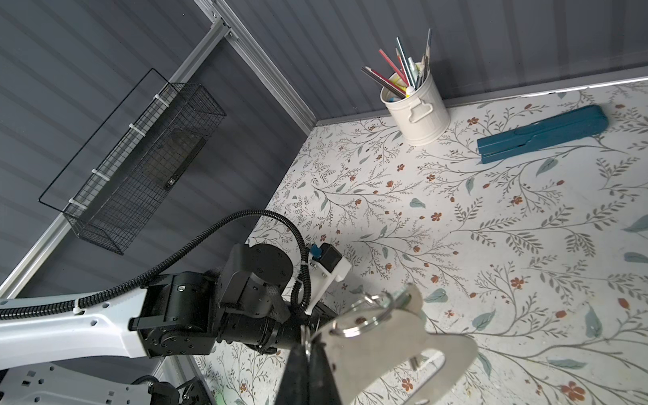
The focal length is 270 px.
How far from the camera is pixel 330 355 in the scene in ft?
0.392

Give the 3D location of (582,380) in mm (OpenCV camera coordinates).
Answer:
(247, 161, 272)

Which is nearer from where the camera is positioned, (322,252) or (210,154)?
(322,252)

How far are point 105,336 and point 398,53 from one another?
23.51 inches

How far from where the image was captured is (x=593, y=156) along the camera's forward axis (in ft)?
1.218

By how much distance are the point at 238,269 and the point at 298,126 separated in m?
0.728

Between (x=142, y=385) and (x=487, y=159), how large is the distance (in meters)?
0.668

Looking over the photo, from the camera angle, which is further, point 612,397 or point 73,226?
point 73,226

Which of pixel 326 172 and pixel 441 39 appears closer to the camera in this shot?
pixel 441 39

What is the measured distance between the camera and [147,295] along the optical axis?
28.7cm

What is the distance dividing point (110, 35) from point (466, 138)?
0.773m

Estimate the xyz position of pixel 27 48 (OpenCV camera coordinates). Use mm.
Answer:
(-579, -283, 495)

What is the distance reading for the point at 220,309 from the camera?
0.938 ft

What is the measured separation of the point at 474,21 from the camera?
46.9 cm

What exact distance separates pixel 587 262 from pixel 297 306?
1.103 ft

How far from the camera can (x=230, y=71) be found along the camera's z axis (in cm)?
75.9

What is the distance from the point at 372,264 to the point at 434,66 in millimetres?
399

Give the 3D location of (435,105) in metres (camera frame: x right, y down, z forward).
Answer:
(0.202, -0.166, 0.508)

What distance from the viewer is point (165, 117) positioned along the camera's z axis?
653 millimetres

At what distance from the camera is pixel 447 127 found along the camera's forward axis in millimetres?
544

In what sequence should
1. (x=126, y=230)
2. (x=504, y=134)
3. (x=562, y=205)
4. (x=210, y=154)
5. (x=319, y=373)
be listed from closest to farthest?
(x=319, y=373), (x=562, y=205), (x=504, y=134), (x=126, y=230), (x=210, y=154)

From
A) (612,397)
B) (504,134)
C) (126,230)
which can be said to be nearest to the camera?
(612,397)

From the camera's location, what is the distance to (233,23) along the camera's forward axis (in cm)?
72.8
